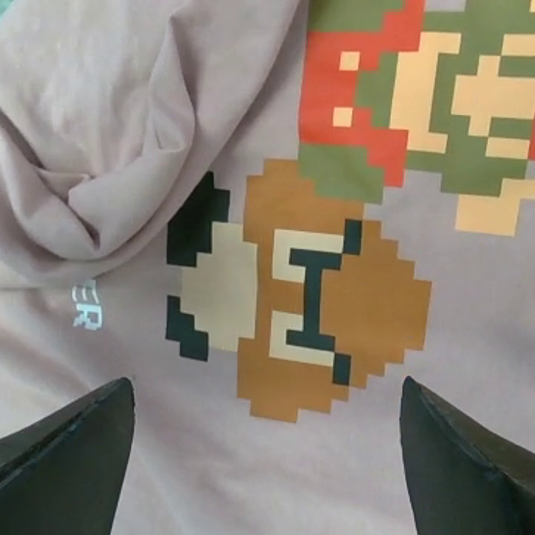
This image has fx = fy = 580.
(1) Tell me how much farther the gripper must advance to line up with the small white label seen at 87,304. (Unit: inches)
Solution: 3.9 in
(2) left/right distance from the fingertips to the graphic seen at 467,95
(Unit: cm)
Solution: right by 6.9 cm
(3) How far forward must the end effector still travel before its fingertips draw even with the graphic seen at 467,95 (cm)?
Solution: 11.2 cm
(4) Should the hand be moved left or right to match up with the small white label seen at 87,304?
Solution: left
